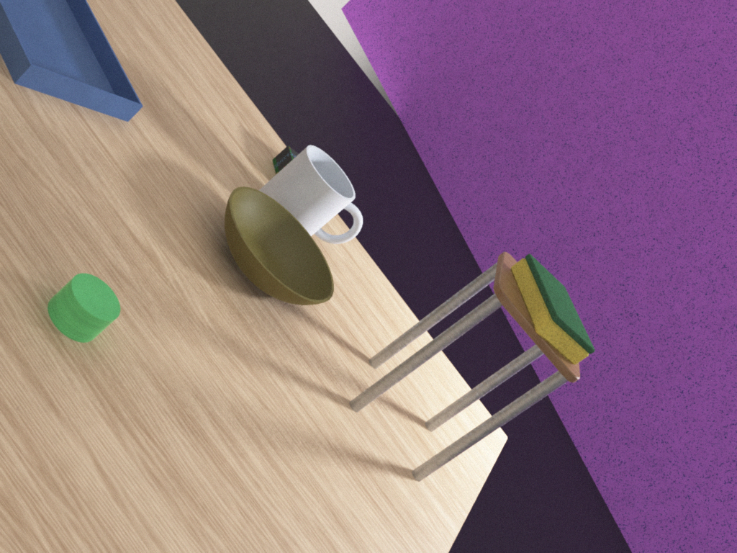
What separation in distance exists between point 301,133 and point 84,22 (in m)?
2.944

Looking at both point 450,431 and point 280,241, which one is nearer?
point 280,241

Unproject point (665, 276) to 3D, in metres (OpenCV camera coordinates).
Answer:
(1.366, -0.002, 4.067)

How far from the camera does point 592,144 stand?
454.3 centimetres

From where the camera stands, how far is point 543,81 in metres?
4.871

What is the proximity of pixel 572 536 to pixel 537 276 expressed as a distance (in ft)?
9.103

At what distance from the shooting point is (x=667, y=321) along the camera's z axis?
13.088ft

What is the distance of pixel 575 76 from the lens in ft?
15.587

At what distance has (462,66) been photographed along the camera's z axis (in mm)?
5284

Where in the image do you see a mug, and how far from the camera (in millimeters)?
(315, 193), 929 millimeters

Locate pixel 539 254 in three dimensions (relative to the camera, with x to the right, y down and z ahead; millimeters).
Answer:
(874, -112, 4520)

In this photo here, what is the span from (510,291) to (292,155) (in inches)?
15.02

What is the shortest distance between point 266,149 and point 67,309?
0.541 m

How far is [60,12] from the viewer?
87.3 centimetres

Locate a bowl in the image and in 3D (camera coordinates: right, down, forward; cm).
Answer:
(276,249), at (-9.5, -2.8, 90.5)

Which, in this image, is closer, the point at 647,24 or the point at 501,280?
the point at 501,280

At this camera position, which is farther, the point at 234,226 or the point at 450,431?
the point at 450,431

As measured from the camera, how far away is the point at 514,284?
0.817 meters

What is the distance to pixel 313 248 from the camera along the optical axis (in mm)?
914
